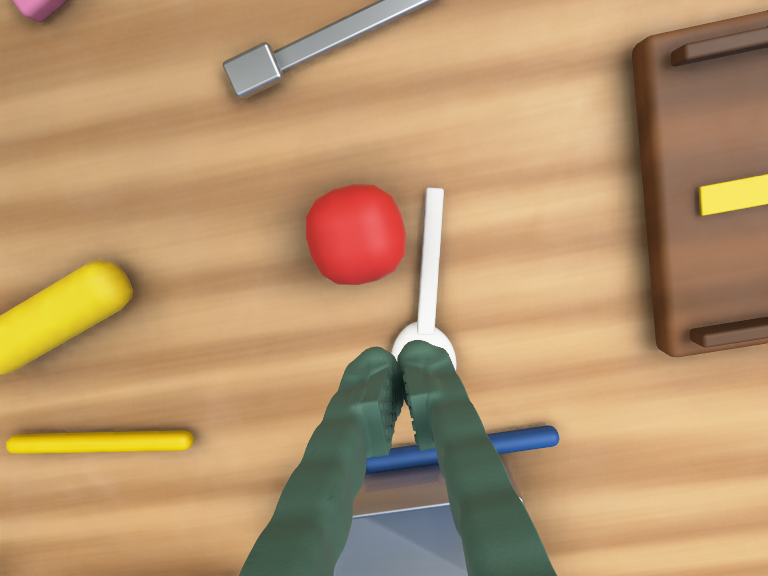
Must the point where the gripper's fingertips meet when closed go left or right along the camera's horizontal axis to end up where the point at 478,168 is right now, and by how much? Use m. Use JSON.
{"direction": "right", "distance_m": 0.050}

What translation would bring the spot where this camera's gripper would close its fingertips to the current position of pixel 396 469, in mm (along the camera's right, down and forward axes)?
(2, 86, 132)

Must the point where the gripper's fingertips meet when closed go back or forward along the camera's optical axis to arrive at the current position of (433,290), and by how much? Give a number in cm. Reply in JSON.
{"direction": "forward", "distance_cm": 11.0}

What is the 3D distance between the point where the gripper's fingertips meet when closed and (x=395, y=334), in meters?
0.125

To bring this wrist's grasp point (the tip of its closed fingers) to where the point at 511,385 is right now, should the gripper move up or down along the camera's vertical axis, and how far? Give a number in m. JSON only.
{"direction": "down", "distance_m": 0.030}

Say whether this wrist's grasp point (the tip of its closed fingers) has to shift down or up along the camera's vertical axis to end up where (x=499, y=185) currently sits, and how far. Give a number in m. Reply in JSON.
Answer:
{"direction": "up", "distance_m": 0.095}

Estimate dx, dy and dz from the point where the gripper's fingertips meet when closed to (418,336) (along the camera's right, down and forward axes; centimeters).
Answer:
(1.5, -0.3, 11.3)

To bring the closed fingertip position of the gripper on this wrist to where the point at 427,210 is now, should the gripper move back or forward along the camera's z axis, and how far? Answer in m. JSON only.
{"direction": "forward", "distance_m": 0.104}

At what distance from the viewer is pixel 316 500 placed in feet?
0.313

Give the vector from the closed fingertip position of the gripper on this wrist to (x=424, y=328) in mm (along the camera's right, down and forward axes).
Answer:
(19, -8, 112)

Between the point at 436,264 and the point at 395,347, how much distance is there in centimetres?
5.8

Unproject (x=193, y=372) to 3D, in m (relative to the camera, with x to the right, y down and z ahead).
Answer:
(-0.127, 0.057, 0.307)

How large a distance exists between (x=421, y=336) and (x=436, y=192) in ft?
0.288

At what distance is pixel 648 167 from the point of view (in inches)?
10.09

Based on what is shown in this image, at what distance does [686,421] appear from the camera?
0.973 feet

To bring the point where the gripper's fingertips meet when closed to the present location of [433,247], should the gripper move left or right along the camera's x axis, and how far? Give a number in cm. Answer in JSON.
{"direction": "right", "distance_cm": 2.4}

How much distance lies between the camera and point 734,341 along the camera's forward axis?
0.250 meters

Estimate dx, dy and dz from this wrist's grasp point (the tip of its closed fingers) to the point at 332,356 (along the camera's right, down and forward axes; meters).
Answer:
(-0.040, 0.011, 0.130)

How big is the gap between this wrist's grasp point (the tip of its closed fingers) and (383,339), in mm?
126
